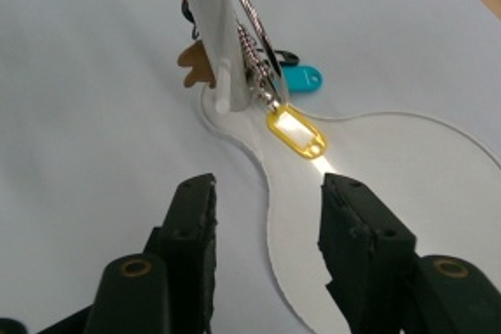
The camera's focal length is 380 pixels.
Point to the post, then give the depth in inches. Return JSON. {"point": [215, 34], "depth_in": 7}
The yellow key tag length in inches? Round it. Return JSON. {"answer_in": 2}
